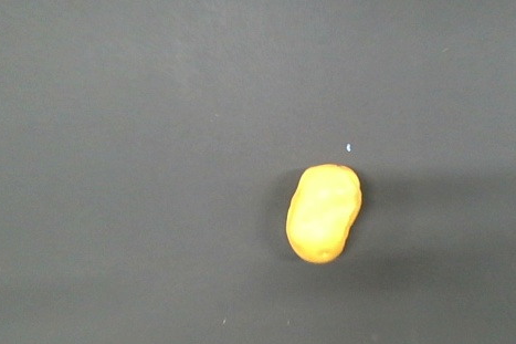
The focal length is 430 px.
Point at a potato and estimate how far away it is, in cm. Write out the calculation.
Location: (325, 204)
Edge pixels: (303, 259), (341, 166)
Size in pixels = sqrt((341 - 303)^2 + (259 - 166)^2) = 100 px
Real size ≈ 8.8 cm
Depth = focal length * real size / size in pixels = 430 * 8.8 / 100 = 37.8 cm
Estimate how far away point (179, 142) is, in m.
0.393
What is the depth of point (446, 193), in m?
0.411
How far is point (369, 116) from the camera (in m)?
0.390
